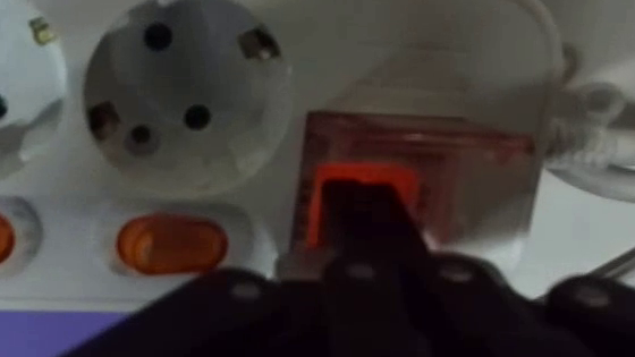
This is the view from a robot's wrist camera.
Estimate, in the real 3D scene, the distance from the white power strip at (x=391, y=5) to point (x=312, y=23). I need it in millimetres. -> 15 mm.
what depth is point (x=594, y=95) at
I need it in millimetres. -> 207 mm.
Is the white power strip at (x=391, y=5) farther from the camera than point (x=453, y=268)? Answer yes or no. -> Yes.
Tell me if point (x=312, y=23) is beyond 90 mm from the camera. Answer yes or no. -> Yes.
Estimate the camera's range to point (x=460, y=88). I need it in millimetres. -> 168 mm.
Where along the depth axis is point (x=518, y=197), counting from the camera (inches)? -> 6.9 in.
